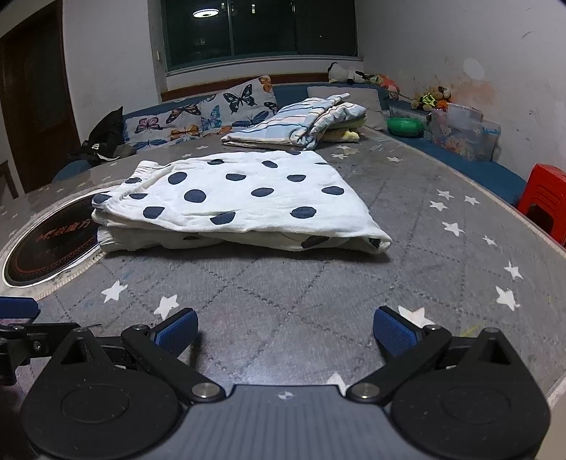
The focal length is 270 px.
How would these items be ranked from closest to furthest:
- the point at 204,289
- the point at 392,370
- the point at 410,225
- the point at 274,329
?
the point at 392,370
the point at 274,329
the point at 204,289
the point at 410,225

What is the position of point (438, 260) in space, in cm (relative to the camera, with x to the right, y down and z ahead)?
(12.1, 2.3, 18.7)

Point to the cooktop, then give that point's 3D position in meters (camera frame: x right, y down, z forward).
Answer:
(52, 244), at (-0.312, 0.013, 0.269)

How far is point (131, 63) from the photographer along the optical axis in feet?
5.126

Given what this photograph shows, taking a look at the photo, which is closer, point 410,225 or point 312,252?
point 312,252

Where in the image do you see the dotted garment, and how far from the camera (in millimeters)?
[241, 200], 226 millimeters

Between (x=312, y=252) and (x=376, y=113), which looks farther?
(x=376, y=113)

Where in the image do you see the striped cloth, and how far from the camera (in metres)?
[296, 125], 0.427 metres

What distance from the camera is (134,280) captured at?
0.195m

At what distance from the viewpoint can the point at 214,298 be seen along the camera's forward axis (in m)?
0.174

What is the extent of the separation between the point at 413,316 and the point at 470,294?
5.3 cm

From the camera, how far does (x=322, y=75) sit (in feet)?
7.128

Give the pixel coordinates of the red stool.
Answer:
(552, 200)

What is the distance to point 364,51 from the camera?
234.5 cm

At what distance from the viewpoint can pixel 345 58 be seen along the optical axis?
94.55 inches

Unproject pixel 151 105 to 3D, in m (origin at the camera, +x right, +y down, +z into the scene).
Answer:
(-1.035, -1.002, 1.811)

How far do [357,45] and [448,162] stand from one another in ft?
6.858

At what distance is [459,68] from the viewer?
1325mm

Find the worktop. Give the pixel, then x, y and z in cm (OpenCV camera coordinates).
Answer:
(304, 284), at (1.4, 3.7, 18.0)

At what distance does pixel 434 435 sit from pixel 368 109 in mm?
2170

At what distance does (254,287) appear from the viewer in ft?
0.592

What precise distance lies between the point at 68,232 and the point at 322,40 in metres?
2.967
